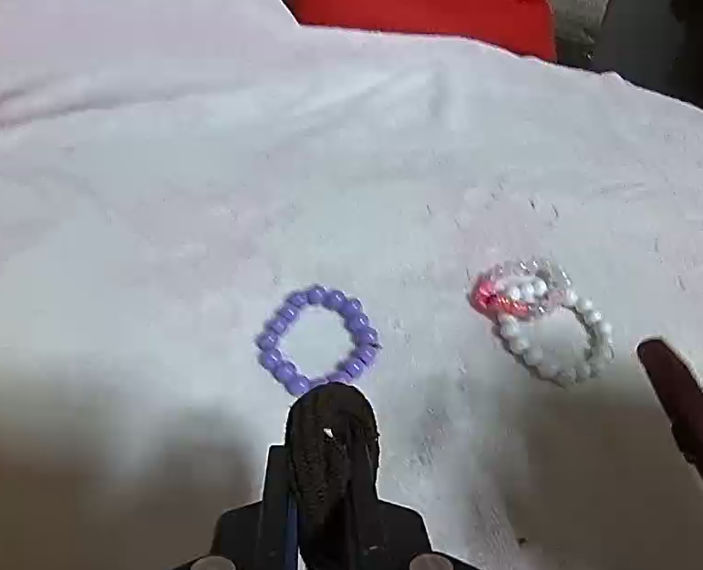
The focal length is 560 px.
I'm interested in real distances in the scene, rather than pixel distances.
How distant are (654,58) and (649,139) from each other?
2.234ft

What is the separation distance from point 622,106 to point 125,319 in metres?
0.57

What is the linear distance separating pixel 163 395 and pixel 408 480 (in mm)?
106

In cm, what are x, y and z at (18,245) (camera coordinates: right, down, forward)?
(-19.0, -2.5, 28.1)

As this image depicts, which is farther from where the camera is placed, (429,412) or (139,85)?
(139,85)

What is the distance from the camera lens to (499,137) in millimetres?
436

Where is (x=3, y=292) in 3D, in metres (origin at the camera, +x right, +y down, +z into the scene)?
(-0.180, 0.002, 0.251)

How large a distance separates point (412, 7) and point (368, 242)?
20.81 inches

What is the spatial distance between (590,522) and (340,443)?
0.14 metres

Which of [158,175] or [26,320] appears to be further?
[158,175]

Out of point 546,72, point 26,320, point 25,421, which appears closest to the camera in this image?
point 25,421

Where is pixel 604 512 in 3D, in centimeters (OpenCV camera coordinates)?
(10.4, 9.0, 19.8)

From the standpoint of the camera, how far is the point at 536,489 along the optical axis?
20.5 cm

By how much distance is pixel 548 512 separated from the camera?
7.77 inches

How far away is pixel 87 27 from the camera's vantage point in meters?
0.46

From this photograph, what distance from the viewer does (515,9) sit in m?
0.73

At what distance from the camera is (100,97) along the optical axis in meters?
0.44

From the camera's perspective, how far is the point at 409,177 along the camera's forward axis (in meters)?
0.36

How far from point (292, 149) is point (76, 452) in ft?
0.85

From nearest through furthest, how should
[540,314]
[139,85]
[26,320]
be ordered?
[26,320], [540,314], [139,85]

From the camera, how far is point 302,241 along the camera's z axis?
0.30m

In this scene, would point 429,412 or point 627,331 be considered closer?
point 429,412

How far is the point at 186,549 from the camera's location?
0.566 ft
